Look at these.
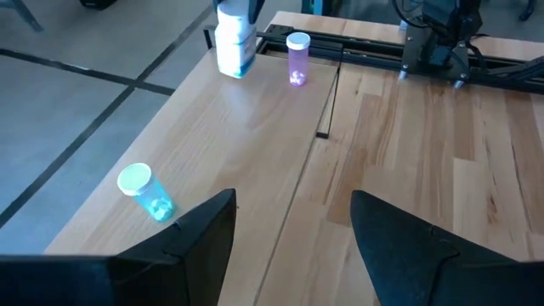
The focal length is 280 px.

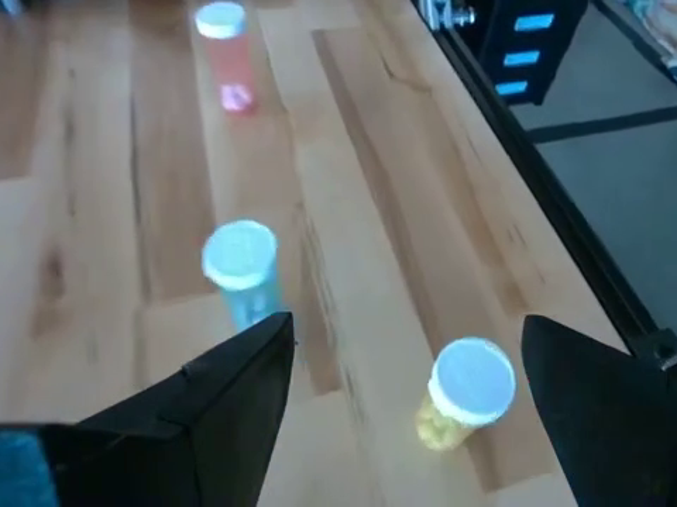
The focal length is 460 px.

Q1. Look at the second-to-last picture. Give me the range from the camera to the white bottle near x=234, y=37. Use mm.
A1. Roughly 323 millimeters.

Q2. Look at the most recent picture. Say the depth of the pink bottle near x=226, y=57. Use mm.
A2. Somewhere near 274 millimeters.

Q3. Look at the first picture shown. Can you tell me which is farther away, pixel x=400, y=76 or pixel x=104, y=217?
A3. The more distant is pixel x=400, y=76.

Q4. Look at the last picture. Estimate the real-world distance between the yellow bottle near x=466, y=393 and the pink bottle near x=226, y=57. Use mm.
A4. Approximately 233 millimeters.

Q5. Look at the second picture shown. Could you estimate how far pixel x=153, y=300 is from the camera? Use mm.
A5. It's roughly 230 millimeters from the lens.

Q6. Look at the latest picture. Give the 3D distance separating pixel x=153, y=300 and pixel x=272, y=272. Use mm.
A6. My estimate is 85 millimeters.

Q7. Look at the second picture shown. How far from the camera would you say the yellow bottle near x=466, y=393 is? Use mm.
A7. Approximately 141 millimeters.

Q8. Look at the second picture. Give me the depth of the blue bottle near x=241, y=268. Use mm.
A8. 170 millimeters, roughly.

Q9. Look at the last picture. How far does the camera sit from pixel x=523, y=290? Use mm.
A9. 230 millimeters, roughly.

